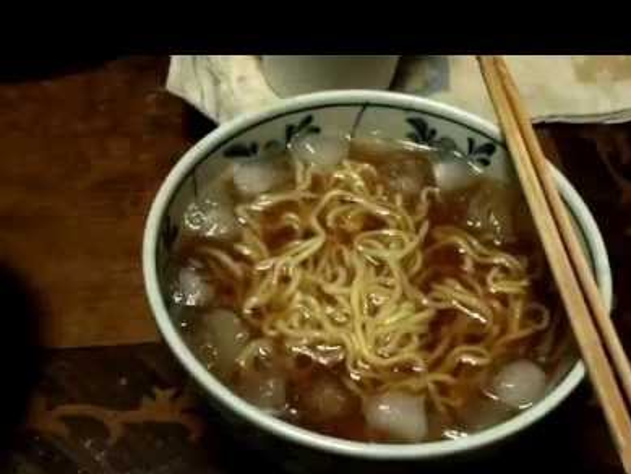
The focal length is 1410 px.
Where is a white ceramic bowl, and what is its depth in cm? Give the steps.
Position in the image: (354, 124)
Opposite edges: (166, 179), (607, 305)
Apparent span = sqrt((607 - 166)^2 + (305 - 179)^2) = 459 px
Actual span: about 19.7 cm
Depth = focal length * actual span / apparent span = 1410 * 19.7 / 459 = 60.5 cm
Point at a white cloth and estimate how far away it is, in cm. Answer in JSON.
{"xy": [469, 90], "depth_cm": 71.3}
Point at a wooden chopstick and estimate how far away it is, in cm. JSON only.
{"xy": [579, 291], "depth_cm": 54.2}
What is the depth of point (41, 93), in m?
0.696
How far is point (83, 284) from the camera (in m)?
0.623
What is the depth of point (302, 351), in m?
0.571
